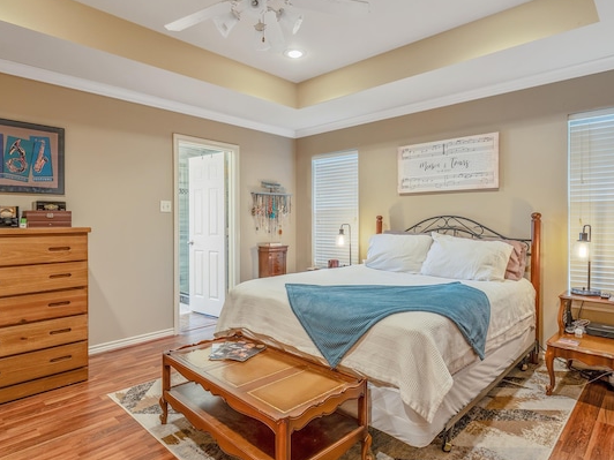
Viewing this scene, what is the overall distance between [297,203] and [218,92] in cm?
210

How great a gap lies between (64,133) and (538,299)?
429 cm

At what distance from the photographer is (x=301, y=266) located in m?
5.40

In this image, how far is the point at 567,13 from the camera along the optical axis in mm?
2578

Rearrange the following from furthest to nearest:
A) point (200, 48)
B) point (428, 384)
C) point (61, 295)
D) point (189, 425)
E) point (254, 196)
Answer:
point (254, 196) > point (200, 48) > point (61, 295) > point (189, 425) > point (428, 384)

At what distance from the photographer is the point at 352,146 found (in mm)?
4754

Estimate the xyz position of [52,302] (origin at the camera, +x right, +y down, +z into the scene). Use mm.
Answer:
(-1860, 531, 2723)

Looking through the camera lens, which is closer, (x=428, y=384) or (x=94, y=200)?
(x=428, y=384)

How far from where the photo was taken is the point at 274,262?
488cm

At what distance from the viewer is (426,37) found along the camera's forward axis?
10.5 ft

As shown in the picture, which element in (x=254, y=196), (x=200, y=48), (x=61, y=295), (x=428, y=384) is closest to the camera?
(x=428, y=384)

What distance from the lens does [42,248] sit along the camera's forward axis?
2.69 metres

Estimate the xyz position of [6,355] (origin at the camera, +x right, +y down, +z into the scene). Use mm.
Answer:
(-2028, 848, 2501)

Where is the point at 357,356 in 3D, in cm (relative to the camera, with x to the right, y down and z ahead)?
(26, 67, 202)

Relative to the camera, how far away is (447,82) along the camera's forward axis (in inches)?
137

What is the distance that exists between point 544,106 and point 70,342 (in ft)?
14.1

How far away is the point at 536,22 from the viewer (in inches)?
106

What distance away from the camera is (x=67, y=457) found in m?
1.94

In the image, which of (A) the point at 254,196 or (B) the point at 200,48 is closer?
(B) the point at 200,48

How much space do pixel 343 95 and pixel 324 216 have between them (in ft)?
5.69

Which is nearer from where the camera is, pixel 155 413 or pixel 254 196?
pixel 155 413

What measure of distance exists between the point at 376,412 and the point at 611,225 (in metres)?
2.51

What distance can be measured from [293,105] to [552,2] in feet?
7.81
